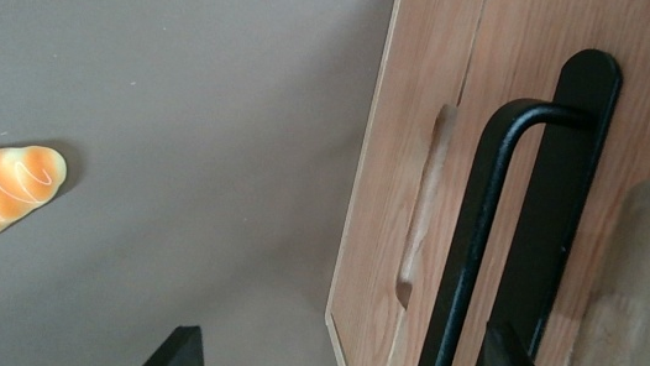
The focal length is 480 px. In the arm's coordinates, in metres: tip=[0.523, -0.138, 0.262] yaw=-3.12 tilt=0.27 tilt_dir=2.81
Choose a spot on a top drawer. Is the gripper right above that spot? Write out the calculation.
Top drawer: pixel (465, 88)
Spot straight below the gripper: (282, 143)
Offset right in the image ~ 0.085 m
Offset up in the image ~ 0.062 m
Image right, in the arm's axes = (cos(yaw), sin(yaw)) = (cos(-3.12), sin(-3.12)) = (-1.000, -0.022)
Image up, in the arm's axes = (-sin(yaw), cos(yaw)) = (0.022, -1.000)
Move = offset right * image right + offset up * image up = 0.085 * (-1.000, -0.022) + 0.062 * (0.022, -1.000) = (-0.084, -0.064) m
New position = tip + move = (0.523, -0.138) + (-0.084, -0.064) = (0.439, -0.202) m
Distance to move = sqrt((-0.084)**2 + (-0.064)**2) = 0.106 m
Lined up (within 0.02 m)? 0.106 >= 0.02, so no
